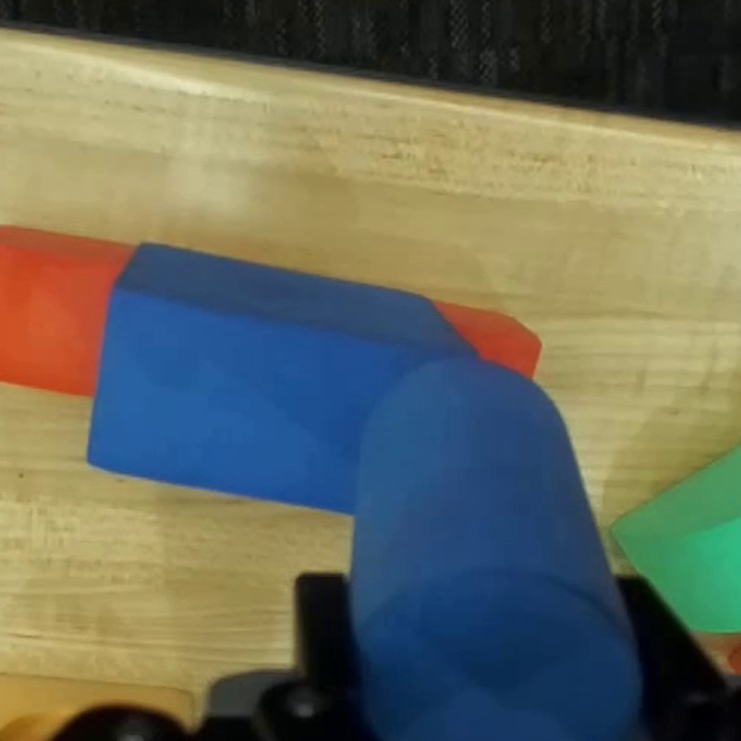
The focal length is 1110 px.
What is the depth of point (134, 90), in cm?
30.4
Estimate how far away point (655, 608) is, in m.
0.153
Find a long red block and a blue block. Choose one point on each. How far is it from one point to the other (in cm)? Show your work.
Long red block: pixel (41, 272), depth ≈ 27.7 cm
Blue block: pixel (494, 632), depth ≈ 14.1 cm
Offset in the image plane ≈ 11.5 cm
Depth offset = 27.7 - 14.1 = 13.6 cm
Straight-line distance = √(offset in the image plane² + depth offset²) = √(11.5² + 13.6²) = 17.8 cm
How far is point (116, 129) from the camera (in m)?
0.307
